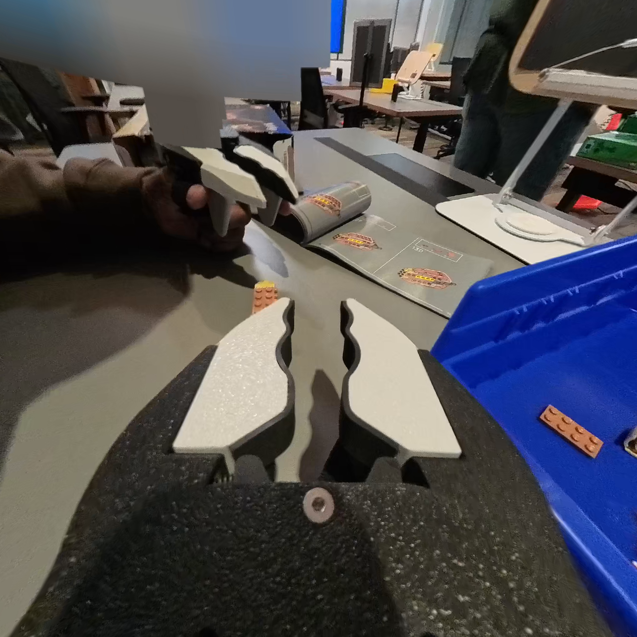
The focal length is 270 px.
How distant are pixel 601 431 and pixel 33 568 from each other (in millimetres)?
332

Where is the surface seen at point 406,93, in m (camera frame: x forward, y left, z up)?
(2.730, -0.903, 2.303)

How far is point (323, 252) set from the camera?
0.329m

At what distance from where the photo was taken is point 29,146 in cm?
295.1

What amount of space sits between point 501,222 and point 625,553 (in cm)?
37.6

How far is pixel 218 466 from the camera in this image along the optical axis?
0.061 meters

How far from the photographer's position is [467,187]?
0.506 metres

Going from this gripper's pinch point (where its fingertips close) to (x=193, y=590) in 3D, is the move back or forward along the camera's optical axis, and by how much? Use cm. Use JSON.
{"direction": "back", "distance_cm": 10.5}

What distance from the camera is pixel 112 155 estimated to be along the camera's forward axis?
555mm

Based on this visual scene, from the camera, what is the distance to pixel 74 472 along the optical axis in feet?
0.507

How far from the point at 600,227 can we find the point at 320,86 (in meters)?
2.241

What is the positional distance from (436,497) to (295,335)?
0.188 metres

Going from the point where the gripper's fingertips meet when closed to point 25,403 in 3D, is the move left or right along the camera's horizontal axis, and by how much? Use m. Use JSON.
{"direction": "left", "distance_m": 0.200}

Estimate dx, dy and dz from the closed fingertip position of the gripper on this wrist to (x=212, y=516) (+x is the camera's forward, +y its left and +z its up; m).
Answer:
(-0.097, 0.019, -0.044)

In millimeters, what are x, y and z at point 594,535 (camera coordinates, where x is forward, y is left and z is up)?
(99, -103, -81)

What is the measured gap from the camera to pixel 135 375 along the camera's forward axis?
0.200 m

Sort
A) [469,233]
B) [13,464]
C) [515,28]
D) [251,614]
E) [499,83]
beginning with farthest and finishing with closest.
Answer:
[499,83], [515,28], [469,233], [13,464], [251,614]

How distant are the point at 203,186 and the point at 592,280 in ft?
0.946

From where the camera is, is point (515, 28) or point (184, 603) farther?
point (515, 28)

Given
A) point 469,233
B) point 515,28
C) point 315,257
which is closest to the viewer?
point 315,257

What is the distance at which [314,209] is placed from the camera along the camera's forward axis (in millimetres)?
324

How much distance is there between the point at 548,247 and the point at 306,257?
0.319 metres

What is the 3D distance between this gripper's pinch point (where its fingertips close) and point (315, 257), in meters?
0.188

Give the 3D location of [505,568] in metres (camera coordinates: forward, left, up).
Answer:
(0.043, -0.030, -0.040)

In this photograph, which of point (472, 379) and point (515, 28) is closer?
point (472, 379)

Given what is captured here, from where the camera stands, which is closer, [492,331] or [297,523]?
[297,523]

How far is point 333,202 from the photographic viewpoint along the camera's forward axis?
0.340 meters
